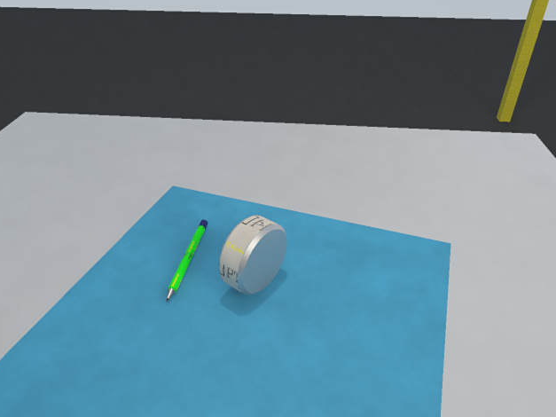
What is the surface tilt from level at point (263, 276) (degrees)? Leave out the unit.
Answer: 90
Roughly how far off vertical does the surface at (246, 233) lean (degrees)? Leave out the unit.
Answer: 71
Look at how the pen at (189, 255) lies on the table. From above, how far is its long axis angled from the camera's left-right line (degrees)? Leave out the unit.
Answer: 81
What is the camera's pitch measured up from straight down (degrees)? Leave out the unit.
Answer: 55
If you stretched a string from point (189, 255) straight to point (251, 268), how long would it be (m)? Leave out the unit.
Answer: 0.11
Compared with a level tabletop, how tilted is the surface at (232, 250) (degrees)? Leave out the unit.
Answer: 50
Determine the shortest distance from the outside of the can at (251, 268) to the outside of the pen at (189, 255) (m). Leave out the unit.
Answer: 0.06
